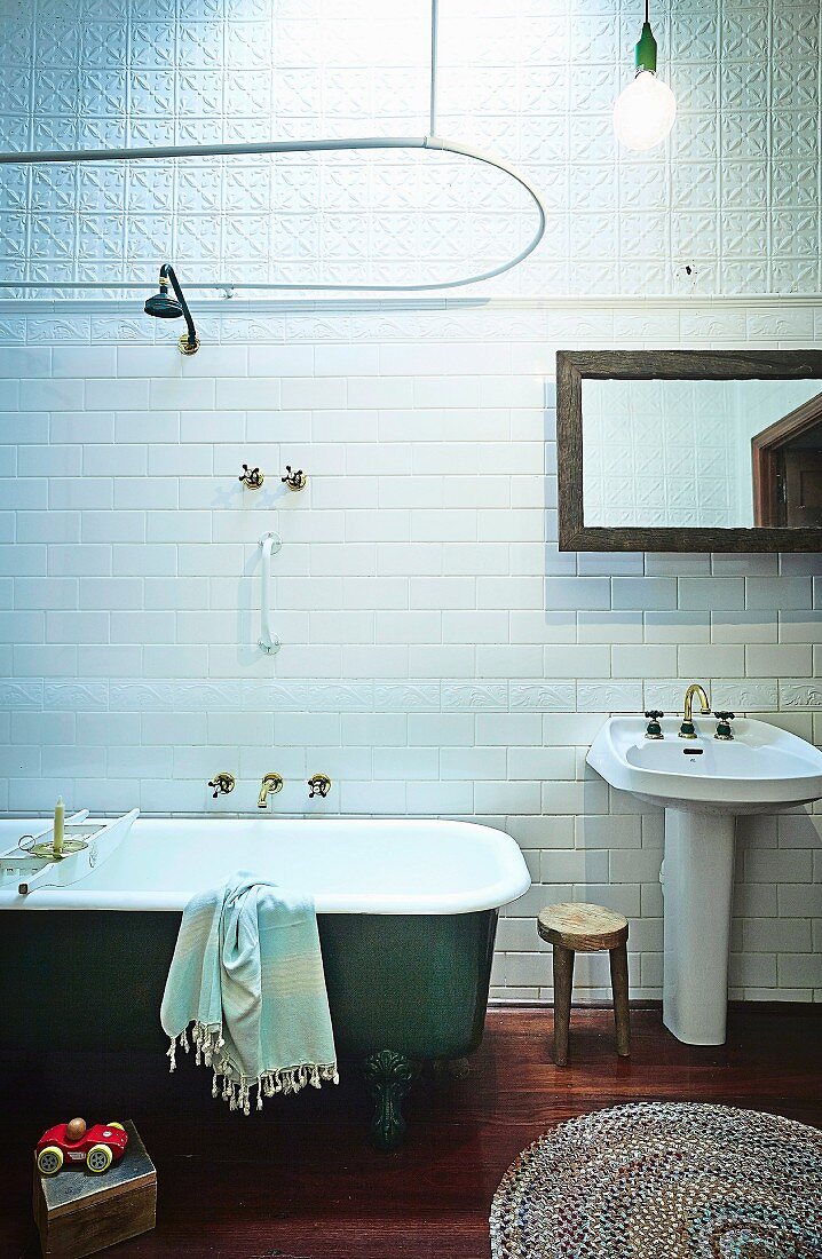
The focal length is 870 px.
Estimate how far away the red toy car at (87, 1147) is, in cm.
187.0
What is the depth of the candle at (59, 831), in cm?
232.8
